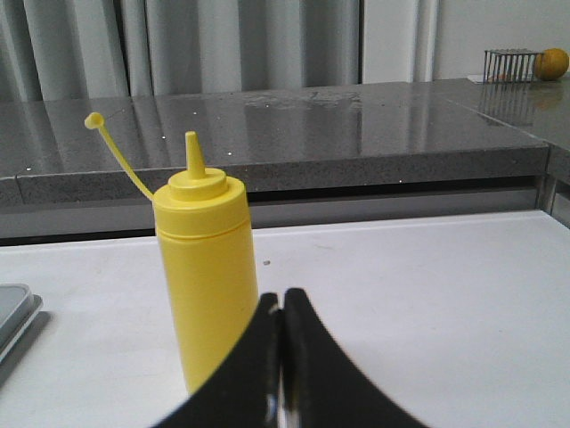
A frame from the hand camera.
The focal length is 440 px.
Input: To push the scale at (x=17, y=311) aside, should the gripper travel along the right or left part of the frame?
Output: Left
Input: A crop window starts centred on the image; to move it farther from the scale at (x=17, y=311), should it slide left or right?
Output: Right
